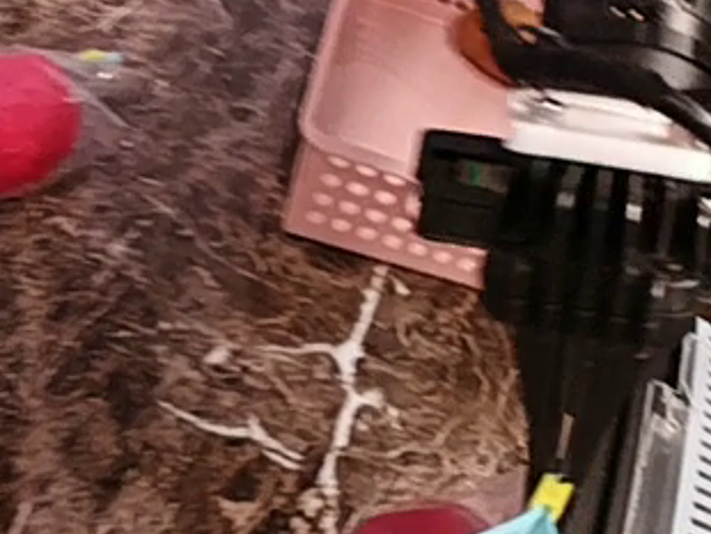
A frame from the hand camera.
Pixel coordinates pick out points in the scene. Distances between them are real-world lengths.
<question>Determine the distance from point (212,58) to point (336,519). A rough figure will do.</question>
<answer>316 mm</answer>
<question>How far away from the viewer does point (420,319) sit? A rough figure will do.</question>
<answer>431 mm</answer>
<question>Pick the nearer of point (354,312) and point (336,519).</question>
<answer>point (336,519)</answer>
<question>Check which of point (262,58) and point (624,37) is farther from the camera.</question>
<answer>point (262,58)</answer>
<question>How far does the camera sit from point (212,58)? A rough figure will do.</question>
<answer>513 mm</answer>
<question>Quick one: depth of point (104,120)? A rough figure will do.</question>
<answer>452 mm</answer>
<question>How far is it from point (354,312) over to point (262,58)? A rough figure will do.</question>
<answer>210 mm</answer>
